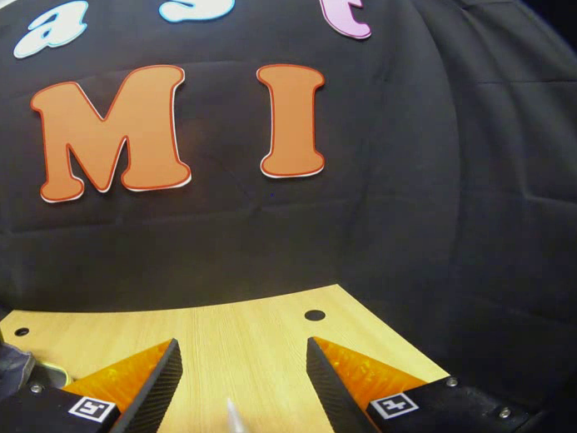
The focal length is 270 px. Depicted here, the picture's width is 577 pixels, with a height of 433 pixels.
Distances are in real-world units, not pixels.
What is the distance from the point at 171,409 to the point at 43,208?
544 mm

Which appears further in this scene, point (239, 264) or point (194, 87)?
point (239, 264)

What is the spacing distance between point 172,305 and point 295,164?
50.6 centimetres

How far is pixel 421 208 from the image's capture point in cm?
67.2

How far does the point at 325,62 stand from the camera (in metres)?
0.546

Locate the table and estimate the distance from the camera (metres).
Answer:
[244, 326], 0.567 metres

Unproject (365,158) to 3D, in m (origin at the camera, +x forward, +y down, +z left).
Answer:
(0.668, -0.170, -0.206)

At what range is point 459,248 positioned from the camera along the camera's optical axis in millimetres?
634

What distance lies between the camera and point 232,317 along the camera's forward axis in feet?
1.978

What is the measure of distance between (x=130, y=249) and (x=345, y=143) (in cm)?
58.7

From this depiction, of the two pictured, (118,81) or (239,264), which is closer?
(118,81)

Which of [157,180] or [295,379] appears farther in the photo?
[157,180]

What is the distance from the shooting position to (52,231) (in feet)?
1.409

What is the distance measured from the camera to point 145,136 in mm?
448

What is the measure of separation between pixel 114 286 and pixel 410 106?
950 millimetres

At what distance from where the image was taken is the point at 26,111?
12.30 inches

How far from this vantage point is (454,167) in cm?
61.0

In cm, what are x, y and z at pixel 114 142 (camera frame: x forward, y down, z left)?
(42.6, -17.2, 33.5)
